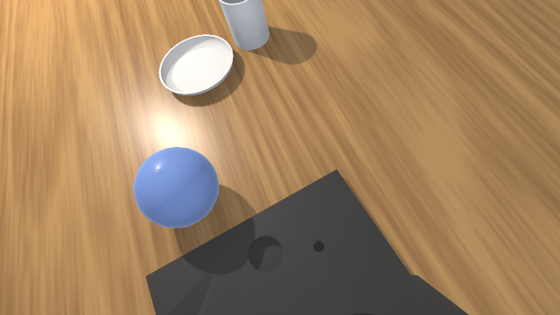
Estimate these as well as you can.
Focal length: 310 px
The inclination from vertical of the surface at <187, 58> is 88 degrees.
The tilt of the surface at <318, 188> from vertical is 90 degrees.
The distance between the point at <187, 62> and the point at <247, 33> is 7 centimetres.
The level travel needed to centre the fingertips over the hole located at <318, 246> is 2 centimetres.
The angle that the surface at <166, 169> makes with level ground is 11 degrees.
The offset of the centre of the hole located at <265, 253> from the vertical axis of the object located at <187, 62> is 19 centimetres.
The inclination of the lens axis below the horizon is 62 degrees.
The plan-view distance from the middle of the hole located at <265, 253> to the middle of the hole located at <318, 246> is 4 centimetres.
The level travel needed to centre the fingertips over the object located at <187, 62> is 22 centimetres.
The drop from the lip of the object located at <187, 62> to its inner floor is 1 centimetre.
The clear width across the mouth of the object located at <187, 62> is 7 centimetres.
